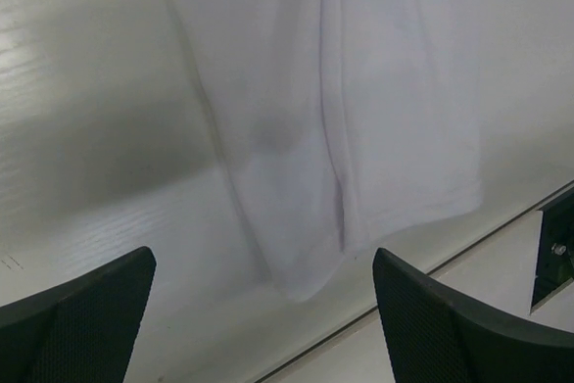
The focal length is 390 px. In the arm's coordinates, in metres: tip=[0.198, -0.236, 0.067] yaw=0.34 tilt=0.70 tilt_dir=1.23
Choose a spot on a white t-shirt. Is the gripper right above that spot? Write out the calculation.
White t-shirt: at (338, 75)
Going straight down, the gripper lands at: (210, 206)
Offset right in the image ≈ 0.074 m
Offset up in the image ≈ 0.064 m
Image right, in the arm's axes = (cos(yaw), sin(yaw)) = (cos(0.34), sin(0.34)) = (0.943, 0.333)
Image up, in the arm's axes = (-sin(yaw), cos(yaw)) = (-0.333, 0.943)
Move = offset right × image right + offset up × image up = 0.074 × (0.943, 0.333) + 0.064 × (-0.333, 0.943) = (0.048, 0.085) m
Target = tip + move = (0.198, -0.236) + (0.048, 0.085) = (0.246, -0.151) m
Length of the move = √(0.048² + 0.085²) = 0.098 m
Lined up (within 0.02 m)? 0.098 ≥ 0.02, so no
